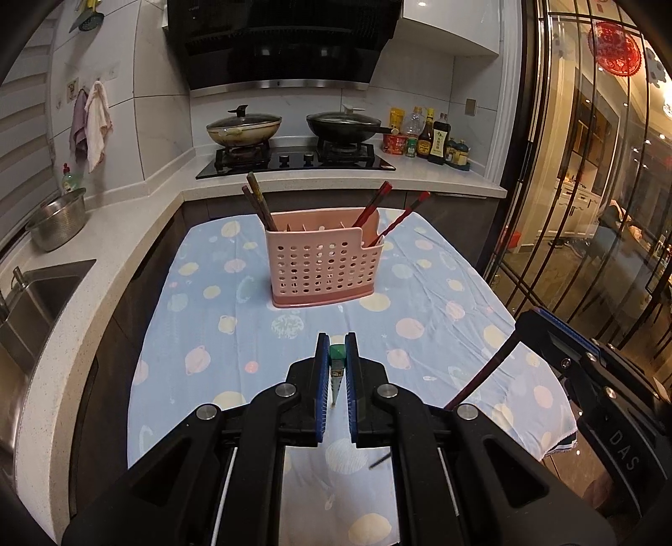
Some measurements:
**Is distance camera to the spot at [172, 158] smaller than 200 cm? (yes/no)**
Yes.

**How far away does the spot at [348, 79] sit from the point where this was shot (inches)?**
39.5 in.

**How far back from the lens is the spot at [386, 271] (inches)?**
20.6 in.

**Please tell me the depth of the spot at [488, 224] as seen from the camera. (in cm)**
108.2 cm.

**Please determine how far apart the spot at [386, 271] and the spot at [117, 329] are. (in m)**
0.567 m.

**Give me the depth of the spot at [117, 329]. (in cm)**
36.4 cm.

